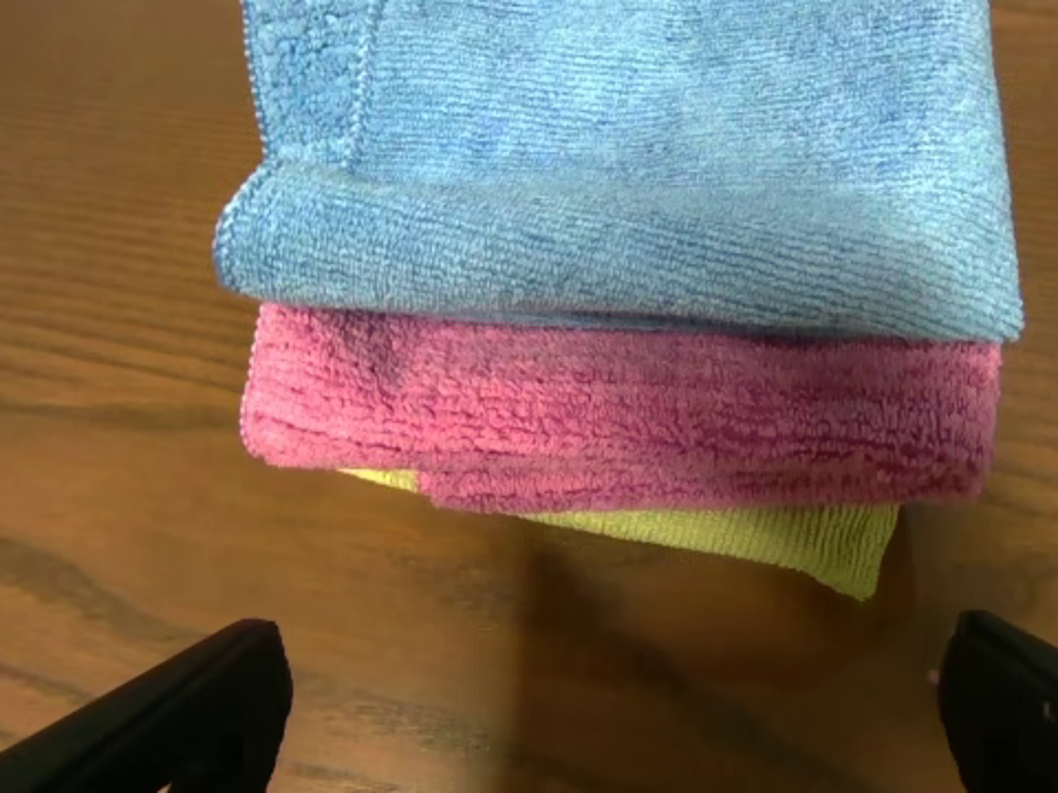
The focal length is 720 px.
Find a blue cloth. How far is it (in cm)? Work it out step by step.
Location: (642, 164)
Opposite edges: (258, 170), (1006, 170)
Size in the image = 1006 - 258 = 748 px
Physical size ≈ 14.0 cm
Distance = focal length · physical size / size in the image = 720 · 14.0 / 748 = 13.5 cm
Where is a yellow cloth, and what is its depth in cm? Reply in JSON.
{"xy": [823, 540], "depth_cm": 16.2}
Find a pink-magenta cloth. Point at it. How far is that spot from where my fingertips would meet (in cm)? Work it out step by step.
Where the fingertips would meet: at (594, 651), depth ≈ 9.5 cm
Pink-magenta cloth: at (543, 419), depth ≈ 14.4 cm
Forward = object depth - fingertip depth = 14.4 - 9.5 = 4.9 cm
Right of the fingertips ≈ -1.1 cm
Down from the fingertips ≈ -2.9 cm
Total distance = √(forward² + right² + down²) = √(4.9² + (-1.1)² + (-2.9)²) = 5.8 cm
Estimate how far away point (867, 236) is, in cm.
12.9
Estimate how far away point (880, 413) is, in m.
0.140
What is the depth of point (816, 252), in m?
0.127
